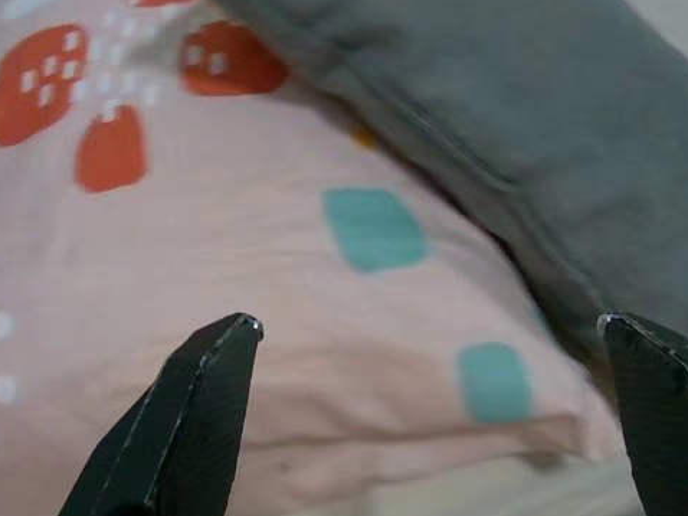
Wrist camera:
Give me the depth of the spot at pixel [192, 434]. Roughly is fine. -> 8 cm
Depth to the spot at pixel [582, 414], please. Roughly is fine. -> 28 cm
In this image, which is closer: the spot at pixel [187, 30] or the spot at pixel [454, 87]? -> the spot at pixel [454, 87]
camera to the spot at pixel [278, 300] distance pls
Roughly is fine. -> 28 cm
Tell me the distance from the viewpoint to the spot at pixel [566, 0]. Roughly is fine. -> 31 cm
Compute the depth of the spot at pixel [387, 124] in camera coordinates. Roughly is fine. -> 30 cm
